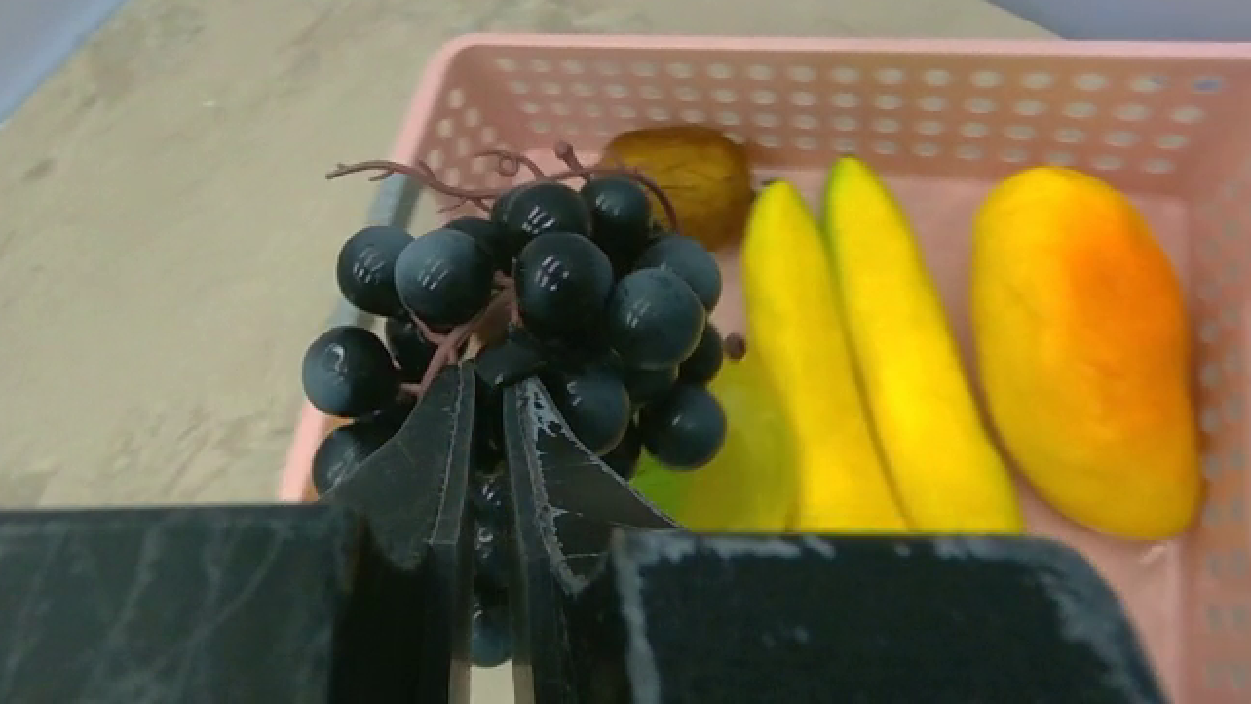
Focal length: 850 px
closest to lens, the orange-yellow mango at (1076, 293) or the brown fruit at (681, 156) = orange-yellow mango
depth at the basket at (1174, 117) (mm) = 272
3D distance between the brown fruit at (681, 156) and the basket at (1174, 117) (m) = 0.162
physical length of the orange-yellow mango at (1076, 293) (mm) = 114
